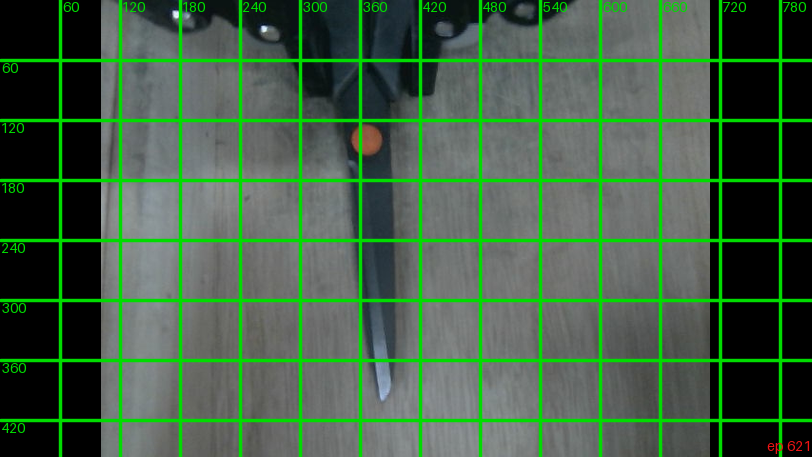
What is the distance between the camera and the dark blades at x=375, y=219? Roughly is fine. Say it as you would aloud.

six inches

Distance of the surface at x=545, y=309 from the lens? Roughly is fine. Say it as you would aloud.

five inches

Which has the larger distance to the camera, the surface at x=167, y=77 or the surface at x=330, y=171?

the surface at x=330, y=171

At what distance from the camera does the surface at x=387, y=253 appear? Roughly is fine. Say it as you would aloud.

five inches

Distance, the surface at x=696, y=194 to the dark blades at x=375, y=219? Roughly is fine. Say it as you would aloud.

four inches

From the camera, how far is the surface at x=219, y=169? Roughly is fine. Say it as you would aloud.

six inches

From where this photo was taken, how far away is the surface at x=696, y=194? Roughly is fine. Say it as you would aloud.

six inches

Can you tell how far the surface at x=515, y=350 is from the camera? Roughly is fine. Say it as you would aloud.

five inches

